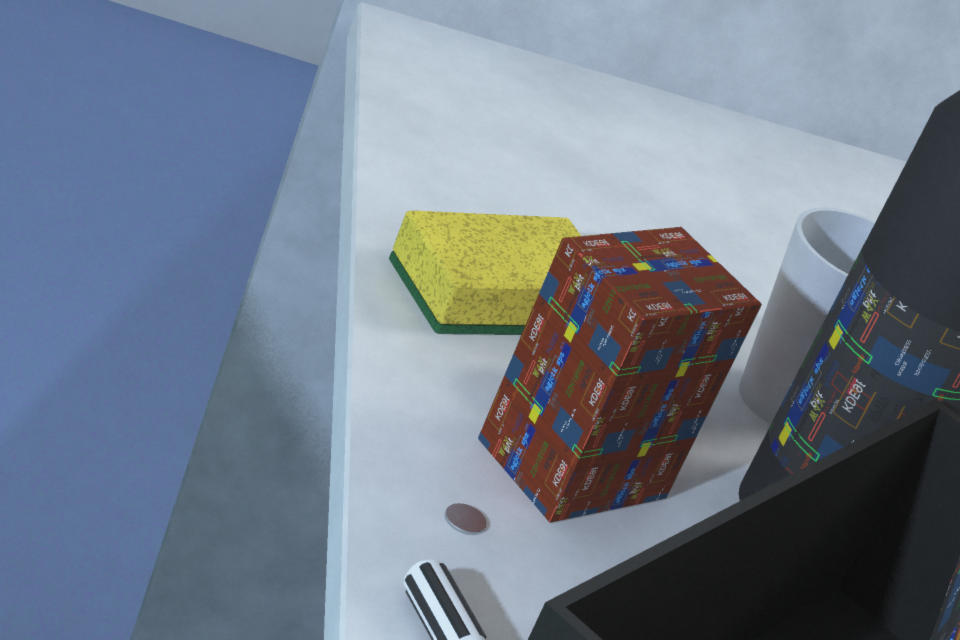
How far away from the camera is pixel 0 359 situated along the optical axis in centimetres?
249.3

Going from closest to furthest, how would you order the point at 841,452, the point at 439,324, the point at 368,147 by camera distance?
the point at 841,452 < the point at 439,324 < the point at 368,147

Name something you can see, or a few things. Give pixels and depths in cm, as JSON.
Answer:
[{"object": "box", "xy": [616, 370], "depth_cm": 95.4}]

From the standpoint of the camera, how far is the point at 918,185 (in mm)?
956

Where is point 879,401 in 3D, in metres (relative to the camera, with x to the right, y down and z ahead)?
(0.192, 0.039, 0.991)

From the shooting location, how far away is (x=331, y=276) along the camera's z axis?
60.55 inches

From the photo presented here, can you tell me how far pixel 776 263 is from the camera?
1.303 metres

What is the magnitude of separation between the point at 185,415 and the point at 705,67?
48.28 inches

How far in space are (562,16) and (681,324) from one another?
20.29 inches

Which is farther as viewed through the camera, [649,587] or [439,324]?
[439,324]

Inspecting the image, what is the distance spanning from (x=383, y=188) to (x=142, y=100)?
6.459 ft

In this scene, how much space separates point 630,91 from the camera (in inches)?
56.74

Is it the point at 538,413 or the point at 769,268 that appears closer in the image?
the point at 538,413

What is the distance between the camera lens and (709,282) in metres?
0.985

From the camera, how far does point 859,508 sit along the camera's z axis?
97.3 centimetres

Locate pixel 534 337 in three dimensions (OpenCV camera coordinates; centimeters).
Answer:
(2.6, 0.8, 99.7)

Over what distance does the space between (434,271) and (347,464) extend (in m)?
0.156

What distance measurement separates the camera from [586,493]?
100.4 centimetres
